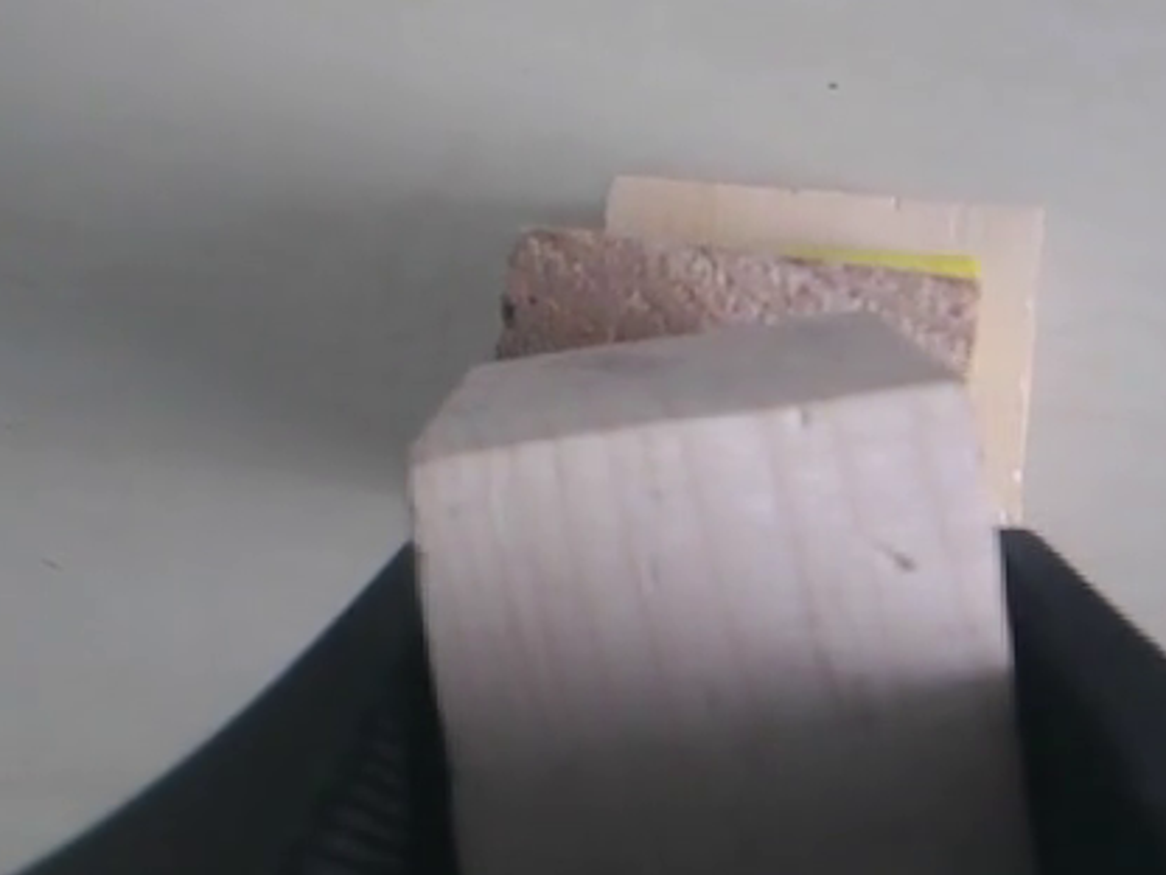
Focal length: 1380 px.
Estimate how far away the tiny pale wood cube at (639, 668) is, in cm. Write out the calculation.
Actual size ≈ 3.8 cm
Edge pixels: (439, 694), (1004, 623)
Apparent size = √((1004 - 439)² + (694 - 623)²) = 569 px
Depth = focal length × actual size / apparent size = 1380 × 3.8 / 569 = 9.2 cm
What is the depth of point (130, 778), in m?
0.357
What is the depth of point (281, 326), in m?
0.356
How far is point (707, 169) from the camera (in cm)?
34.3
